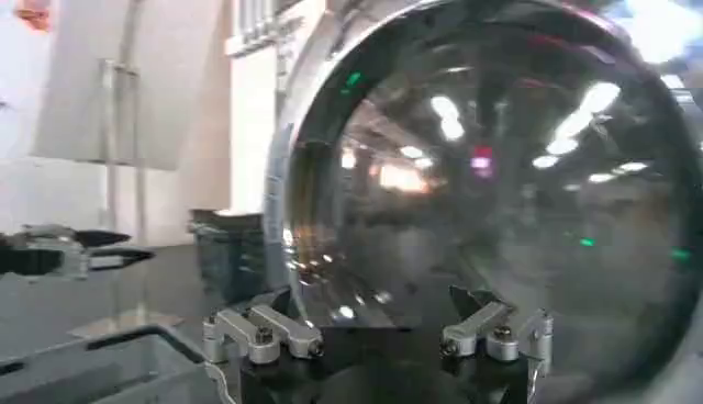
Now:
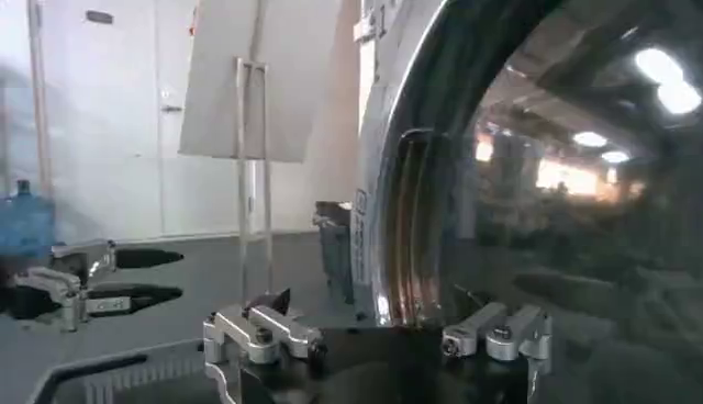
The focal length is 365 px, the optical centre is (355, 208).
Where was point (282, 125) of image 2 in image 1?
[156, 131]
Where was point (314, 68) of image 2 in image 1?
[189, 77]
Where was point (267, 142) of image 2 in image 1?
[139, 147]
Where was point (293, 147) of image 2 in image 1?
[166, 153]
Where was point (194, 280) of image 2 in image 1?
[39, 302]
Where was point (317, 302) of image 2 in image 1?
[196, 308]
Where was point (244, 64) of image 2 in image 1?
[114, 66]
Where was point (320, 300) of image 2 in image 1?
[198, 306]
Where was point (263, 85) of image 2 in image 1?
[135, 90]
